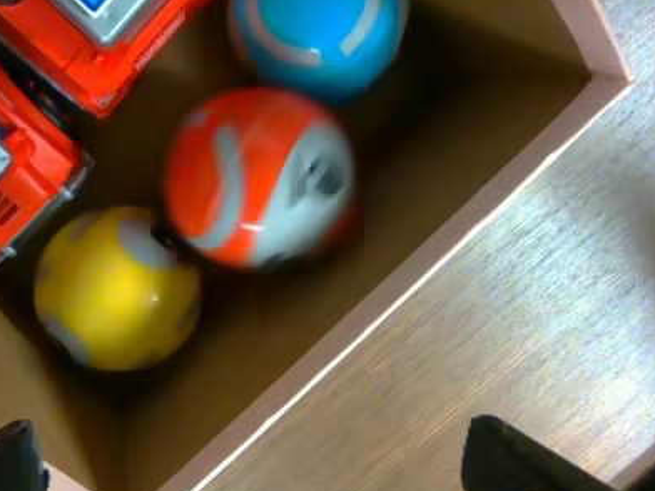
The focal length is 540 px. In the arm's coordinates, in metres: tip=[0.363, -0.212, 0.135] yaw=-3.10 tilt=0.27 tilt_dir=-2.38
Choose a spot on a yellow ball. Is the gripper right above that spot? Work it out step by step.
Yellow ball: at (117, 304)
Spot straight below the gripper: (198, 272)
Offset right in the picture ≈ -0.028 m
Offset up in the picture ≈ -0.006 m
Picture right, in the arm's axes = (cos(yaw), sin(yaw)) = (cos(-3.10), sin(-3.10)) = (-0.999, -0.042)
Picture up, in the arm's axes = (-sin(yaw), cos(yaw)) = (0.042, -0.999)
Move = offset right · picture right + offset up · picture up = -0.028 · (-0.999, -0.042) + (-0.006) · (0.042, -0.999) = (0.028, 0.007) m
Goal = tip + move = (0.363, -0.212) + (0.028, 0.007) = (0.391, -0.205) m
Length of the move = √(0.028² + 0.007²) = 0.029 m
Lined up (within 0.02 m)? 0.029 ≥ 0.02, so no
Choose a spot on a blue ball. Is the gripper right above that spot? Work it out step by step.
Blue ball: at (318, 14)
Spot straight below the gripper: (198, 272)
Offset right in the picture ≈ 0.036 m
Offset up in the picture ≈ 0.085 m
Picture right, in the arm's axes = (cos(yaw), sin(yaw)) = (cos(-3.10), sin(-3.10)) = (-0.999, -0.042)
Picture up, in the arm's axes = (-sin(yaw), cos(yaw)) = (0.042, -0.999)
Move = offset right · picture right + offset up · picture up = 0.036 · (-0.999, -0.042) + 0.085 · (0.042, -0.999) = (-0.032, -0.086) m
Goal = tip + move = (0.363, -0.212) + (-0.032, -0.086) = (0.331, -0.298) m
Length of the move = √((-0.032)² + (-0.086)²) = 0.092 m
Lined up (within 0.02 m)? 0.092 ≥ 0.02, so no
